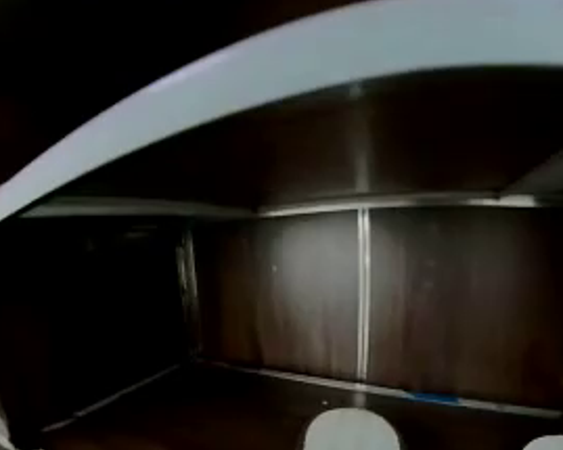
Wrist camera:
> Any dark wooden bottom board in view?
yes
